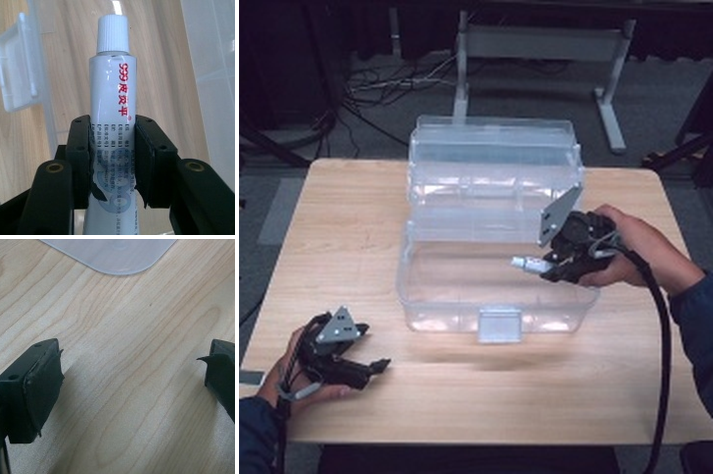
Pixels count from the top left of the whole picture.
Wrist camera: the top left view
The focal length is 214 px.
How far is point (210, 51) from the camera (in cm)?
28.7
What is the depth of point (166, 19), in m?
0.279
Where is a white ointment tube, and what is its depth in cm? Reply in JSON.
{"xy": [111, 92], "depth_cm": 9.2}
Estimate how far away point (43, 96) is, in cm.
15.4
